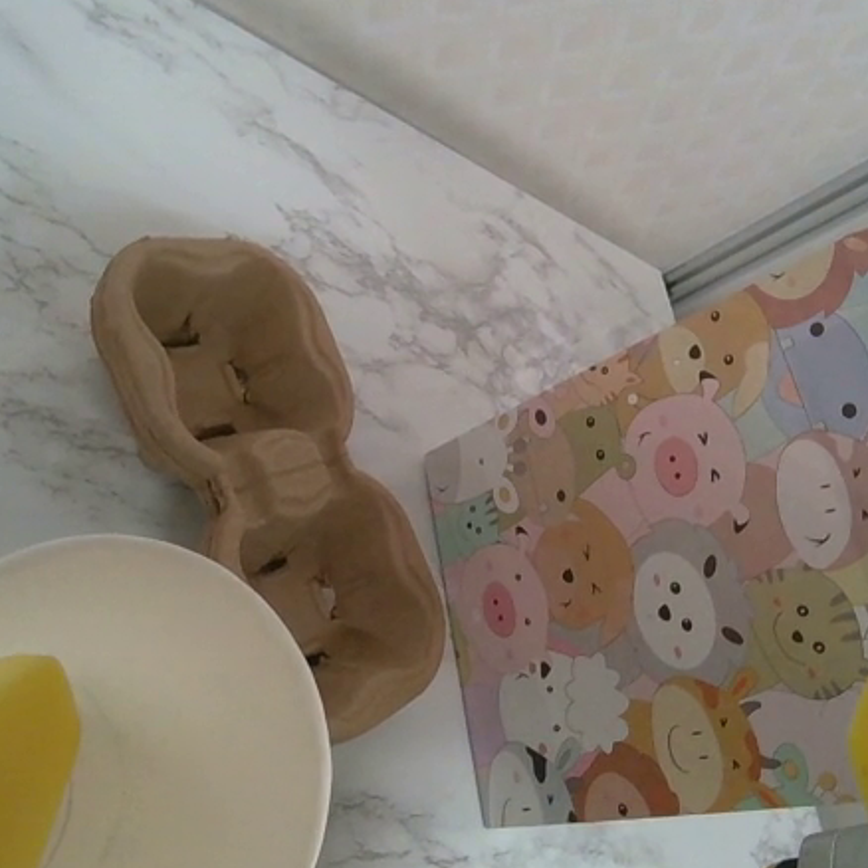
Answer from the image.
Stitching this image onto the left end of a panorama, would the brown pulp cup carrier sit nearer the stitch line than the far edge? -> No.
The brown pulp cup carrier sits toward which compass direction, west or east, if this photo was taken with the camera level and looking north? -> West.
